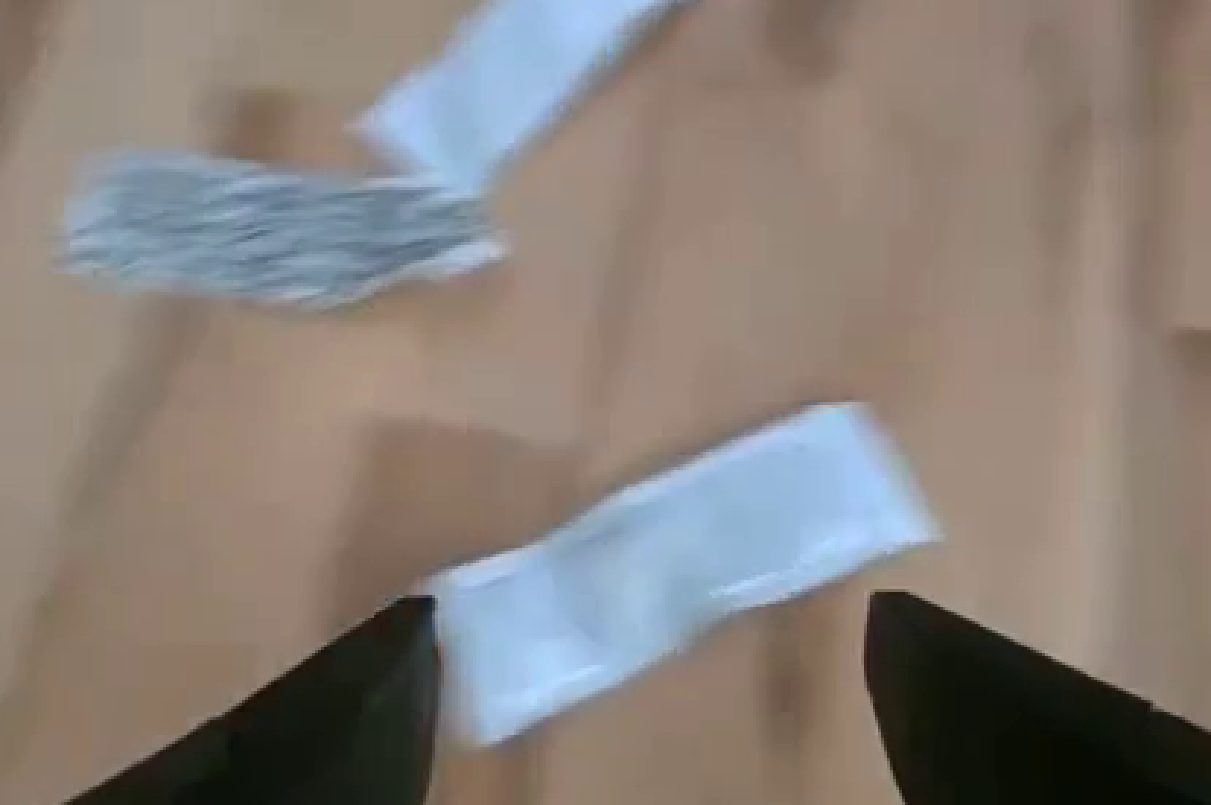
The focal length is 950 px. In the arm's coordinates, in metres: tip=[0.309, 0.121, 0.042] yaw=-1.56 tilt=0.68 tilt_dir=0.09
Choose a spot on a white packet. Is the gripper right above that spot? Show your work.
White packet: pixel (678, 567)
Where the gripper would land: (663, 672)
Error right in the picture ≈ 0.003 m
Error up in the picture ≈ 0.017 m
Picture right, in the arm's axes = (cos(yaw), sin(yaw)) = (cos(-1.56), sin(-1.56)) = (0.011, -1.000)
Picture up, in the arm's axes = (-sin(yaw), cos(yaw)) = (1.000, 0.011)
Move = error right × picture right + error up × picture up = 0.003 × (0.011, -1.000) + 0.017 × (1.000, 0.011) = (0.017, -0.003) m
Goal = tip + move = (0.309, 0.121) + (0.017, -0.003) = (0.326, 0.118) m
Length of the move = √(0.017² + (-0.003)²) = 0.017 m
Lined up (within 0.02 m)? 0.017 < 0.02, so yes
